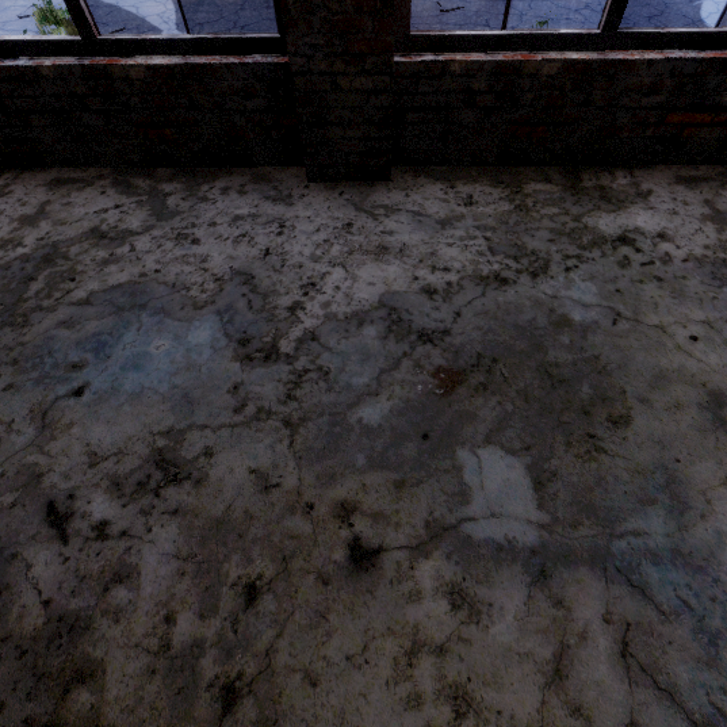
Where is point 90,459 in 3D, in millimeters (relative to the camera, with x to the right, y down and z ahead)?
(-1165, 403, 1901)

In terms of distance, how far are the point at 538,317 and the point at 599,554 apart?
115 centimetres

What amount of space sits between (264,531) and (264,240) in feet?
5.73

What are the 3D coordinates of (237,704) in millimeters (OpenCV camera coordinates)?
(-389, 1055, 1416)

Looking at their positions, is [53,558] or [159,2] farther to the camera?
[159,2]

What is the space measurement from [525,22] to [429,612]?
1046cm

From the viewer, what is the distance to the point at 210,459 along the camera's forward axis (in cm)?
188

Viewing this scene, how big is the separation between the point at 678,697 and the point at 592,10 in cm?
1150

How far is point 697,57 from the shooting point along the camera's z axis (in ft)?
8.10

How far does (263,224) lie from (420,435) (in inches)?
69.2

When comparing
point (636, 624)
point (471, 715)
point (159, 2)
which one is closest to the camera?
point (471, 715)

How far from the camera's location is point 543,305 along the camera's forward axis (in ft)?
7.58

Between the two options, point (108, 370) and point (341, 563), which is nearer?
point (341, 563)

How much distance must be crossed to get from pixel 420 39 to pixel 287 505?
2760 millimetres

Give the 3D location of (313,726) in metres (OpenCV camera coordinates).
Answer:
(-0.15, 1.09, 1.38)

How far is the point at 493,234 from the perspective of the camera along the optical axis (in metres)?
2.66

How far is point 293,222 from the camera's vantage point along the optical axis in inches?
110

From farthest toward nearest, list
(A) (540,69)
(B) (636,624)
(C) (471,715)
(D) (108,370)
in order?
(A) (540,69) > (D) (108,370) > (B) (636,624) > (C) (471,715)

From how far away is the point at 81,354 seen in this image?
87.8 inches

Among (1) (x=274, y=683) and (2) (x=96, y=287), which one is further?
(2) (x=96, y=287)

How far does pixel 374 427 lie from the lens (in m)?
1.94

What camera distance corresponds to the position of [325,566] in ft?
5.34

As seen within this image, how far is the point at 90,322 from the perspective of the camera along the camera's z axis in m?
2.35
